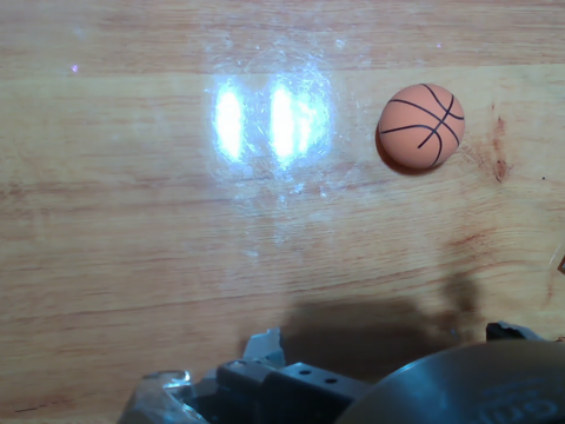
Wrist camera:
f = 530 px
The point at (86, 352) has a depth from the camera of 43.1 centimeters.
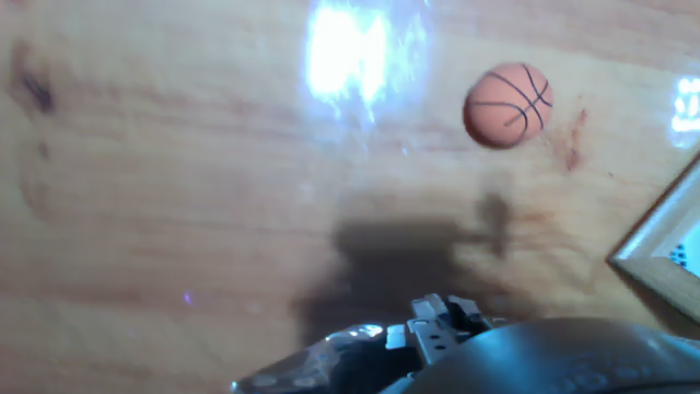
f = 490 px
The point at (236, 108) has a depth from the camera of 32.8 centimeters.
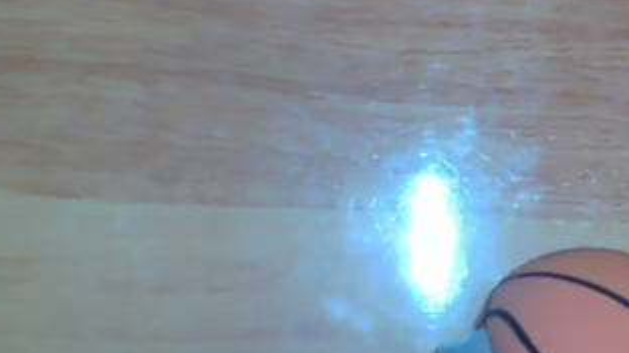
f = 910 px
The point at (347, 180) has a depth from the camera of 25.1 centimeters.
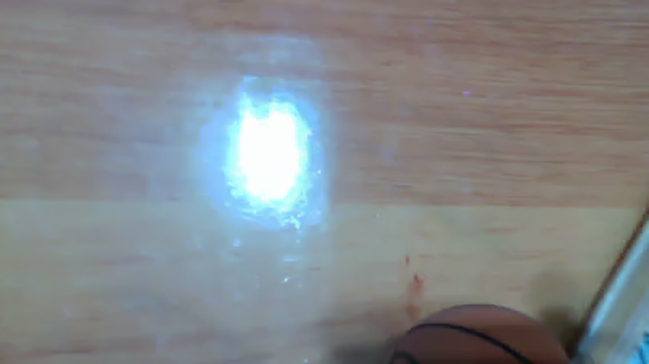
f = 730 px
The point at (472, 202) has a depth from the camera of 42.2 centimeters.
